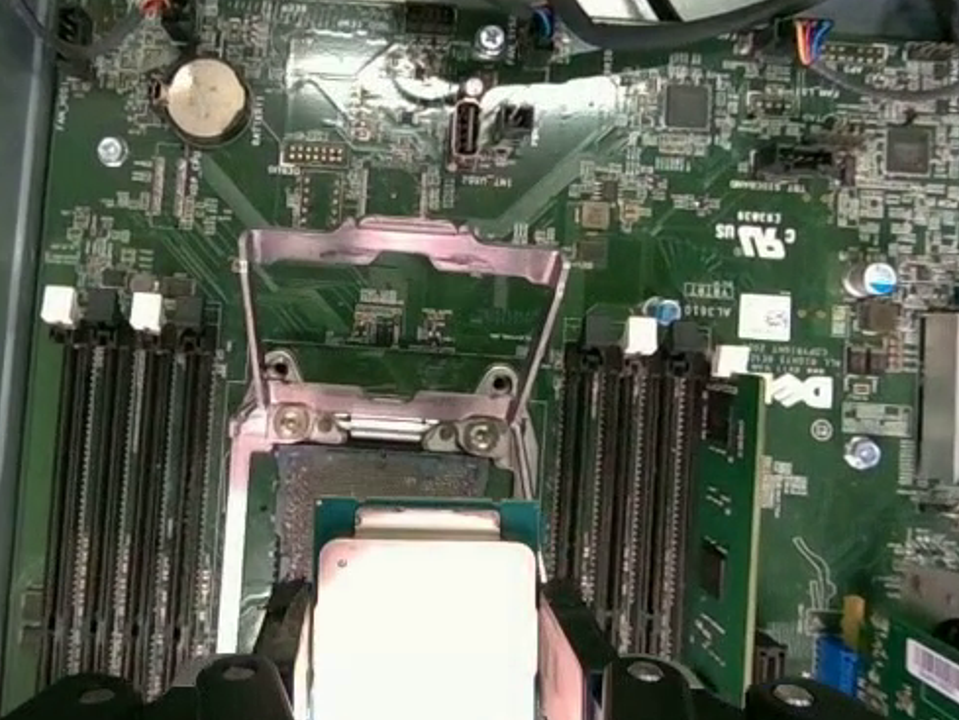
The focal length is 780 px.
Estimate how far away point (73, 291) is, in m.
0.180
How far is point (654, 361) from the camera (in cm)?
18.8
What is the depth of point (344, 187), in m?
0.199
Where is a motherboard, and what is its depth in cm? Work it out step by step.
Position in the image: (581, 360)
Opposite edges: (34, 345), (958, 389)
Apparent span = √((958 - 34)² + (389 - 345)²) = 925 px
Real span ≈ 22.9 cm
Distance from the camera = focal length · real span / apparent span = 780 · 22.9 / 925 = 19.3 cm
